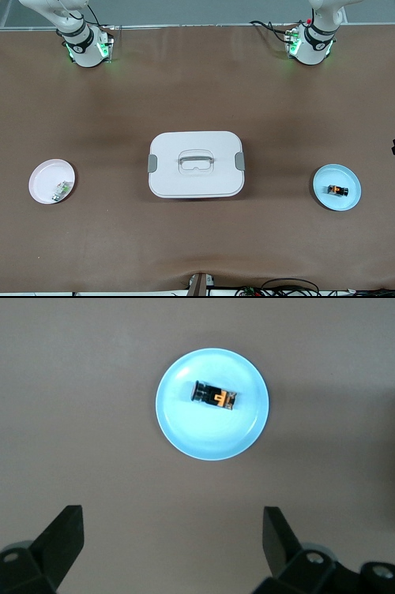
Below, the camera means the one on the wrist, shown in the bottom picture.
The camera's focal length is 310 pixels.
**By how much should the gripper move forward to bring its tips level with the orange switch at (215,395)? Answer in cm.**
Roughly 32.5 cm

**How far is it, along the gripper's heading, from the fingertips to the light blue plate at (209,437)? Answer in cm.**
Roughly 36.2 cm

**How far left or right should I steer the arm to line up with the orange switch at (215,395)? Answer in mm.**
Right 46 mm

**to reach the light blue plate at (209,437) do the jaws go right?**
Yes

